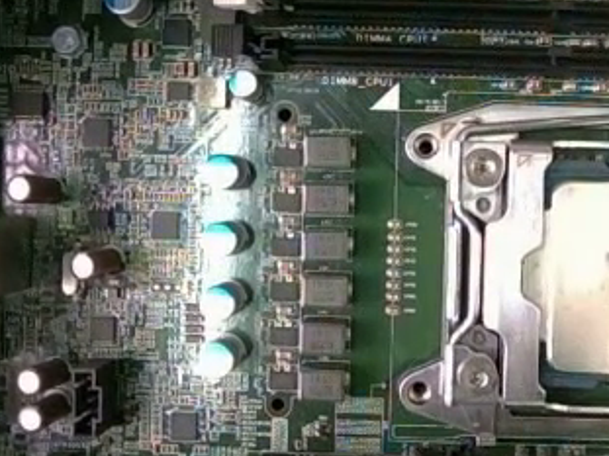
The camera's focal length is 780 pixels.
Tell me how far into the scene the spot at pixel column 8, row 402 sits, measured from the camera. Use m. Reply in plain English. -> Measured from the camera, the spot at pixel column 8, row 402 is 0.190 m away.
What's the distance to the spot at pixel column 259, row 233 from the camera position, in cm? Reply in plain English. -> The camera sees the spot at pixel column 259, row 233 at a depth of 18.0 cm.
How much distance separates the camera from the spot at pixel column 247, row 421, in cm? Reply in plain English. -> Relative to the camera, the spot at pixel column 247, row 421 sits at a depth of 18.2 cm.
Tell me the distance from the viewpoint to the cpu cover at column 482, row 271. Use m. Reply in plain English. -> The depth of the cpu cover at column 482, row 271 is 0.168 m.
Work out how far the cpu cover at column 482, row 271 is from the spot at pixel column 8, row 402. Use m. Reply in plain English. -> From the cpu cover at column 482, row 271 to the spot at pixel column 8, row 402 it is 0.113 m.
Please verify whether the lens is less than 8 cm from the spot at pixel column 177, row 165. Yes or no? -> no
